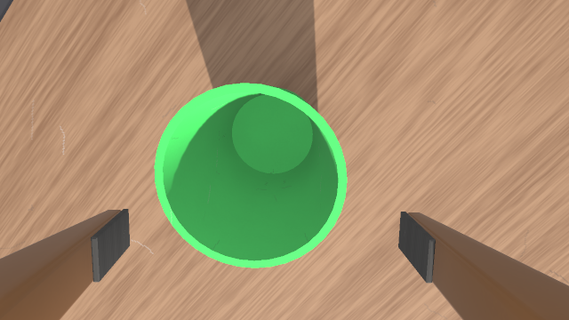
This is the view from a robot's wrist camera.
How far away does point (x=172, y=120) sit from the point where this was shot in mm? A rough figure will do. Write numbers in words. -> one hundred forty-nine millimetres
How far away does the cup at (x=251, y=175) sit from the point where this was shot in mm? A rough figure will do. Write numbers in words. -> two hundred twenty-two millimetres
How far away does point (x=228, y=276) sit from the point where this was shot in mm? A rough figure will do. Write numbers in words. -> two hundred fifty-two millimetres
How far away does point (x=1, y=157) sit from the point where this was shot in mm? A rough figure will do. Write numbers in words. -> two hundred forty-three millimetres
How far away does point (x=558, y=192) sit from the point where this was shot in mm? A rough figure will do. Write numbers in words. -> two hundred twenty-four millimetres
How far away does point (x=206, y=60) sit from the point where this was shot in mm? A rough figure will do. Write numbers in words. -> two hundred twenty millimetres
